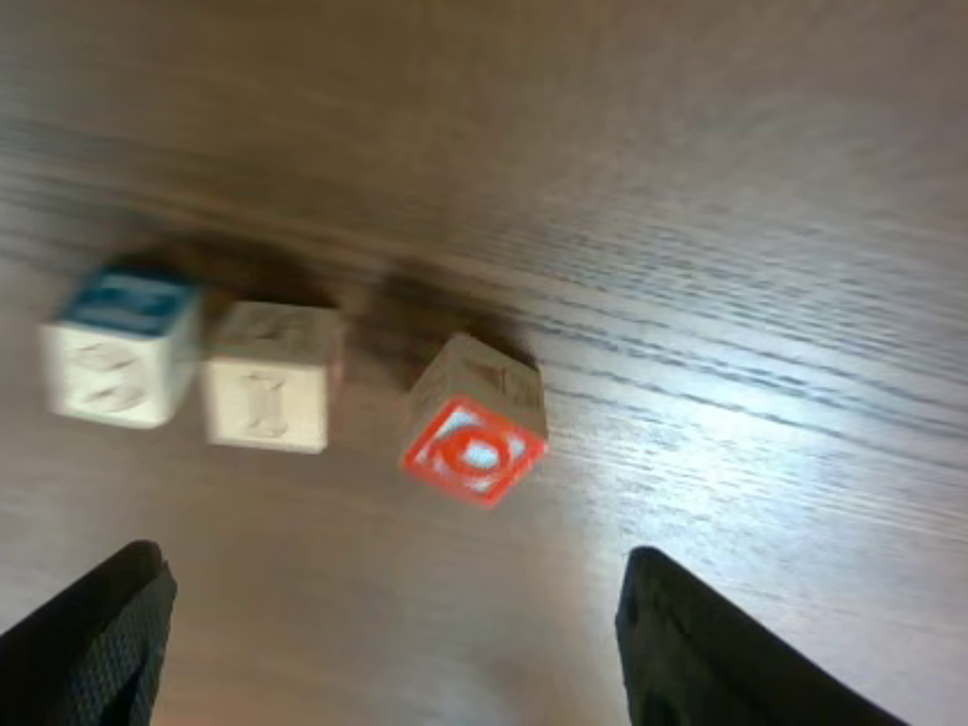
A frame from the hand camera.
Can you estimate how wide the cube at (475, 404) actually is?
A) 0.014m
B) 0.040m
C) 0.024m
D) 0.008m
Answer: B
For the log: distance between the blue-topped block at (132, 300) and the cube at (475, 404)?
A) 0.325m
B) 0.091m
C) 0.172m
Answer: B
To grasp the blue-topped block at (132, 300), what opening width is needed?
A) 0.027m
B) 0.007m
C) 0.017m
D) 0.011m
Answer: A
